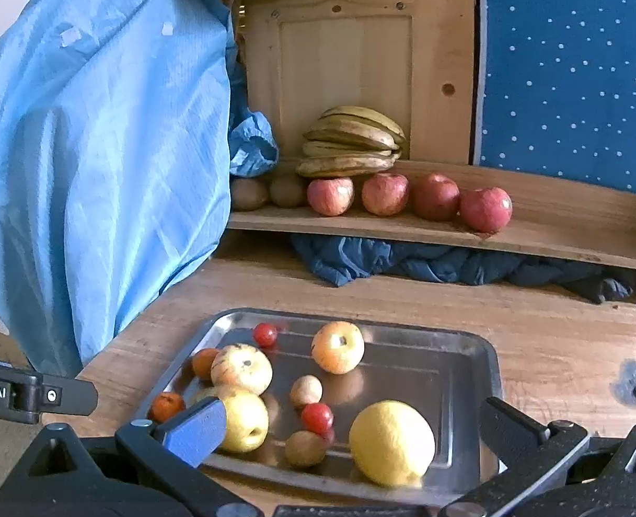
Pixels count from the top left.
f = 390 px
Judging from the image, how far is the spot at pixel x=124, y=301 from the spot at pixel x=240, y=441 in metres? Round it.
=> 0.28 m
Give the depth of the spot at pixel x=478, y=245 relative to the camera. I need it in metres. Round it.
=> 0.47 m
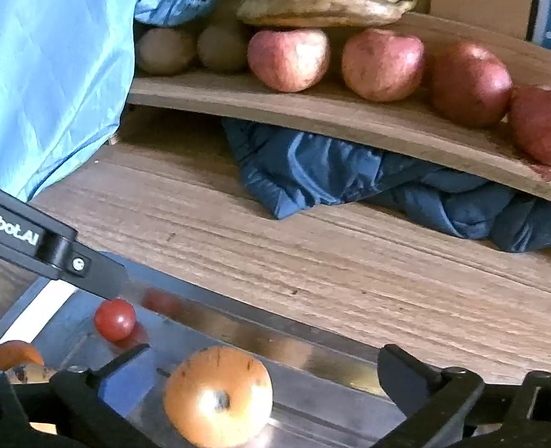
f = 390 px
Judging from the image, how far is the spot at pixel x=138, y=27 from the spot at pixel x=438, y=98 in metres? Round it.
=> 0.29 m
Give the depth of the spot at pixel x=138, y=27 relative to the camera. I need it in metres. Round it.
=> 0.34 m
